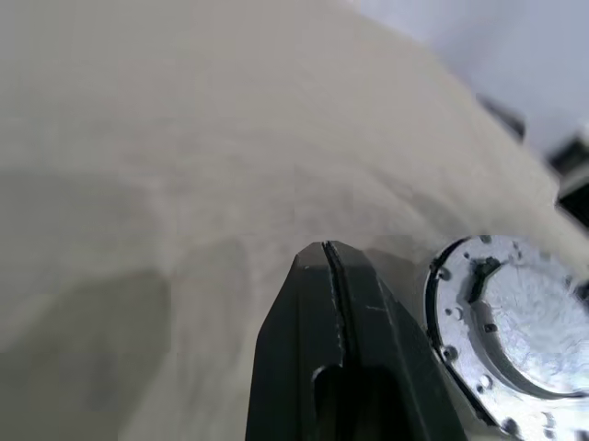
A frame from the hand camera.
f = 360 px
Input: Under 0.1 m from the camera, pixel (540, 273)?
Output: No.
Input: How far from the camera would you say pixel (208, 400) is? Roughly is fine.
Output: 0.11 m.
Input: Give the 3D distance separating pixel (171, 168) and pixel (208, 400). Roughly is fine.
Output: 0.11 m.
